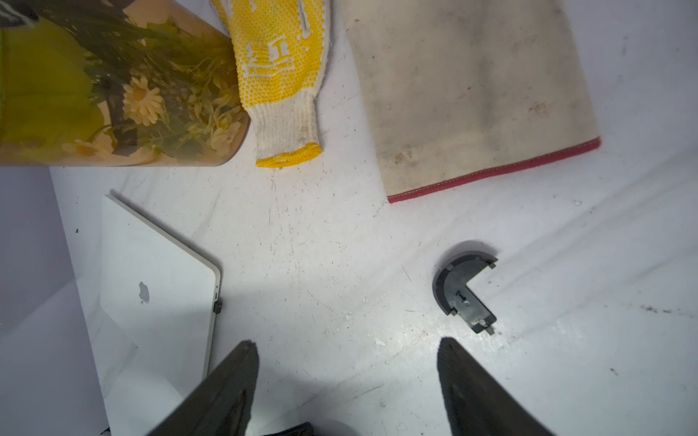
Input: how far forward along the gripper's pointing direction is the battery cover at x=464, y=290 relative to the finger tips
[millimetres] No need to be exact.
Output: 80
Input: Tell me the along-axis distance from the gripper's tips to the wireless mouse receiver at x=217, y=305. [millimetres] No need to be exact.
Output: 168
Input: What's the fingertip-to-target distance if the target is the laptop at x=151, y=271 in millimetres? No need to be exact.
Output: 407
Input: Side offset from my fingertips to the battery cover at x=464, y=290 in millimetres? No need to be exact. Count right as positive.
Output: 90
